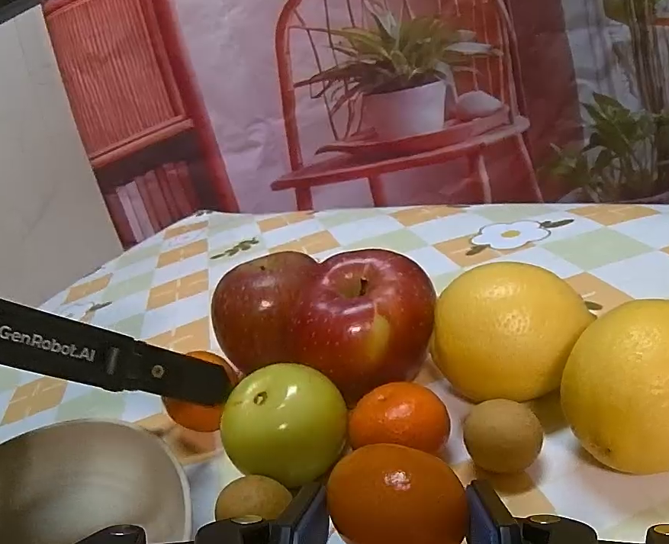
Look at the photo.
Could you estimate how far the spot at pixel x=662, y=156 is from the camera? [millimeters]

991

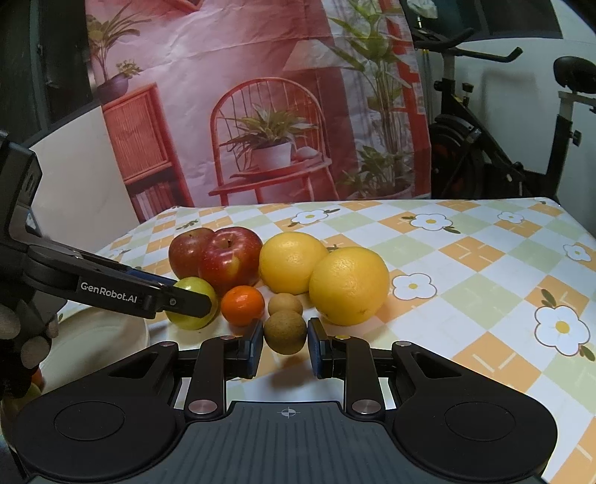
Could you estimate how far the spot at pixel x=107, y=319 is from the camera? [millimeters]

245

